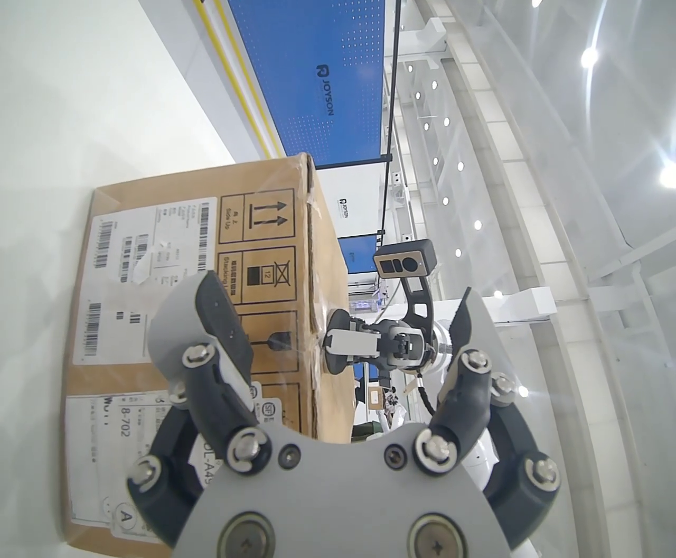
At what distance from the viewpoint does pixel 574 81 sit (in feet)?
14.576

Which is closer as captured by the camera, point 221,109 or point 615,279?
point 221,109

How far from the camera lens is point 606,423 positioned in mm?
4078

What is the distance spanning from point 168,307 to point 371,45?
2182mm

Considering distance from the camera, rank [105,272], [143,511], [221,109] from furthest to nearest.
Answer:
[221,109], [105,272], [143,511]

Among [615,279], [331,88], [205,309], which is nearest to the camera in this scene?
[205,309]

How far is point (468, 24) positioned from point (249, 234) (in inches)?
374.41

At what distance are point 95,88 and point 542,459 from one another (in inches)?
13.12

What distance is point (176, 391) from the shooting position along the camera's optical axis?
77 mm

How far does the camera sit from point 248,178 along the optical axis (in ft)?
0.567

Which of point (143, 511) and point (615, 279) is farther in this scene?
point (615, 279)

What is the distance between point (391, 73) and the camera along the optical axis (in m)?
2.004

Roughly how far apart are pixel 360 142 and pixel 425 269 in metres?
2.365

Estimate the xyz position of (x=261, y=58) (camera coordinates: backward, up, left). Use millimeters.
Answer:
(-1644, 1508, 574)

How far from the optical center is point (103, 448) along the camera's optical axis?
5.78 inches

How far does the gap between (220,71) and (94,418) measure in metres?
2.013

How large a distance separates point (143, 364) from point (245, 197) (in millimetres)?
129

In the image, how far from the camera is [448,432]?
6.3 cm

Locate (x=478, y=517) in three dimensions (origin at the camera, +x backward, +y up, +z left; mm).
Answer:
(-53, -55, -31)

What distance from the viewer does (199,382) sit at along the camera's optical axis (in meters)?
0.071

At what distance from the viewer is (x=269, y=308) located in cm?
15.8

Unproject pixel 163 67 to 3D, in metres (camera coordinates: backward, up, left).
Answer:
(-0.248, 0.224, 0.193)
